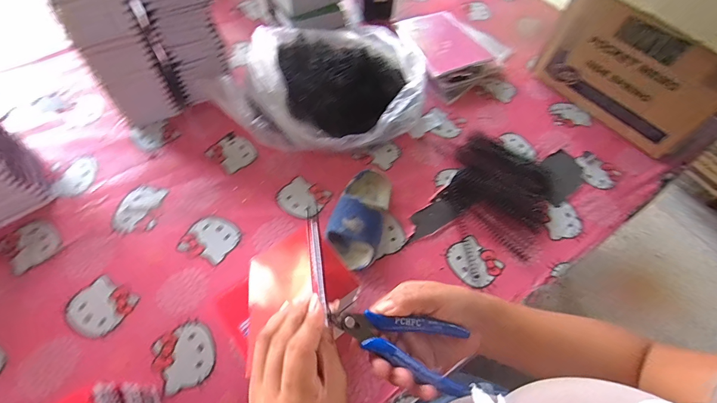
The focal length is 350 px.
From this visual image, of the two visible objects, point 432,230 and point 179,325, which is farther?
point 432,230

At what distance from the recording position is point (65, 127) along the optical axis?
0.630 m

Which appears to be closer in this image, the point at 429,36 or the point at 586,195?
the point at 586,195

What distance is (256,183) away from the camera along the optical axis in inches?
23.29

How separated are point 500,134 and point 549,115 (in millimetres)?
126

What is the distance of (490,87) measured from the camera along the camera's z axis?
0.735m

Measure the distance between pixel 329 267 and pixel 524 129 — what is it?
20.71 inches

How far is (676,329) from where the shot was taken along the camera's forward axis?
140.4cm

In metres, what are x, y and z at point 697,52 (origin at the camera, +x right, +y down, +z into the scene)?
(0.503, -0.221, 0.513)

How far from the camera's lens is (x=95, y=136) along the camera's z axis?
625 mm

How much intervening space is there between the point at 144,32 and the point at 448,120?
54.1 centimetres

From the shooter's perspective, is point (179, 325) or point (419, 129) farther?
point (419, 129)

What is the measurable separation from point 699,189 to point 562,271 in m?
1.564

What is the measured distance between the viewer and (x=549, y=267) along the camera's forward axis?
544mm

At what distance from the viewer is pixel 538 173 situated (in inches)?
24.43

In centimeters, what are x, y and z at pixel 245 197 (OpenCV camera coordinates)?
(-18.8, -0.7, 57.7)

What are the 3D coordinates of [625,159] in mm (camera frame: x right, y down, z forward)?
(501, -79, 650)

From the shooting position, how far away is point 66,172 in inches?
22.68

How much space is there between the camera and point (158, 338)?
0.461 m

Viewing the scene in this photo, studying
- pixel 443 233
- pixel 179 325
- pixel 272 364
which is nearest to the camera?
pixel 272 364

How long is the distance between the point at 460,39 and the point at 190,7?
0.548 metres

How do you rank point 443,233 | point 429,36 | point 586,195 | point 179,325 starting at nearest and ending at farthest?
point 179,325 → point 443,233 → point 586,195 → point 429,36

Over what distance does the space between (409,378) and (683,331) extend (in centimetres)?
175.5
